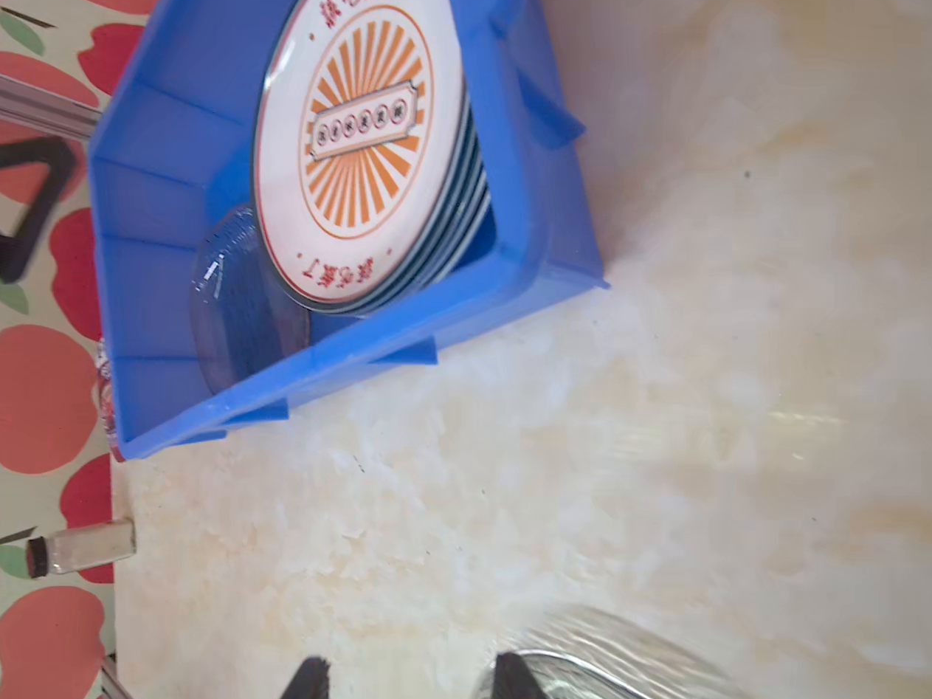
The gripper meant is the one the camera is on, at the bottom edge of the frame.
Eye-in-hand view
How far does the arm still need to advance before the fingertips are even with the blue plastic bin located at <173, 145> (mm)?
373 millimetres
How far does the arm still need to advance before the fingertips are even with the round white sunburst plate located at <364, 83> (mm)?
255 millimetres
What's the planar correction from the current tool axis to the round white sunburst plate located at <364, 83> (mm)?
left 21 millimetres / up 111 millimetres
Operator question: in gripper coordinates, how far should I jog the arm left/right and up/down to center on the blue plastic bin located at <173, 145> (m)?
left 0.18 metres / up 0.08 metres
